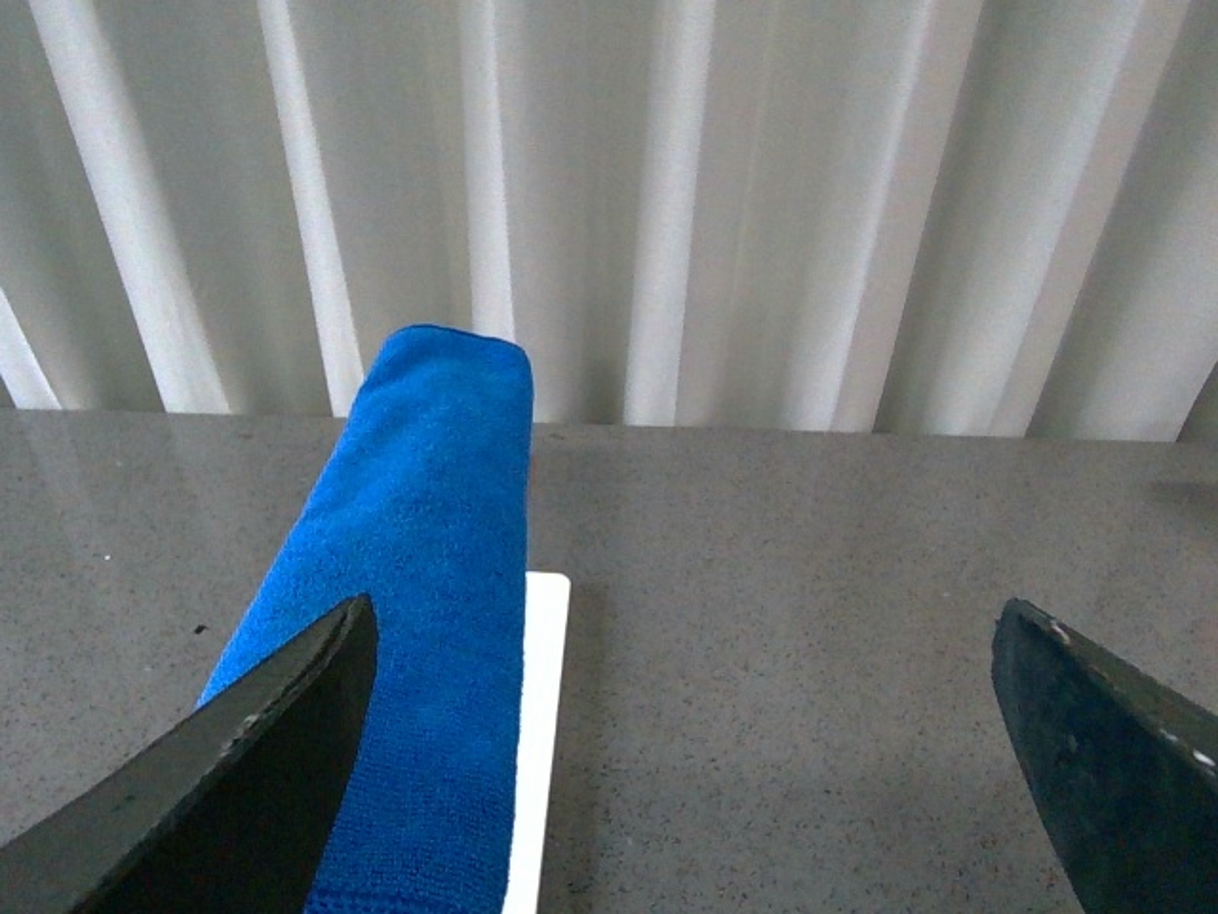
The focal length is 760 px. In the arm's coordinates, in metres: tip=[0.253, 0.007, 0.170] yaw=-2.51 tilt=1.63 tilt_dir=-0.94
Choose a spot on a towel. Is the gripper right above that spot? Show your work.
Towel: at (421, 574)
Spot straight below the gripper: below the image
Error right in the image ~ -0.070 m
Error up in the image ~ 0.137 m
Image right, in the arm's axes = (cos(yaw), sin(yaw)) = (cos(-2.51), sin(-2.51)) = (-0.807, -0.590)
Image up, in the arm's axes = (-sin(yaw), cos(yaw)) = (0.590, -0.807)
Move = error right * image right + error up * image up = -0.070 * (-0.807, -0.590) + 0.137 * (0.590, -0.807) = (0.137, -0.069) m
Goal = tip + move = (0.253, 0.007) + (0.137, -0.069) = (0.390, -0.062) m
Distance to move = sqrt(0.137**2 + (-0.069)**2) = 0.153 m
Lined up (within 0.02 m)? 0.153 >= 0.02, so no
